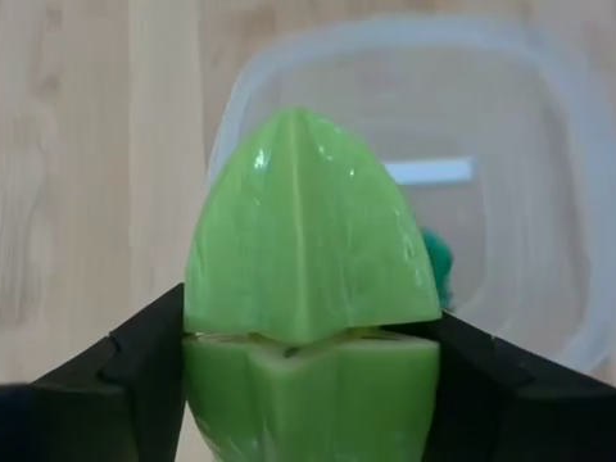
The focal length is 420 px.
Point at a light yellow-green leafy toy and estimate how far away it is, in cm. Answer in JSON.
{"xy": [309, 267], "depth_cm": 7.7}
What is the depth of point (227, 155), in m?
0.238
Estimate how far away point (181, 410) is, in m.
0.087
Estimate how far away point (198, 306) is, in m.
0.084
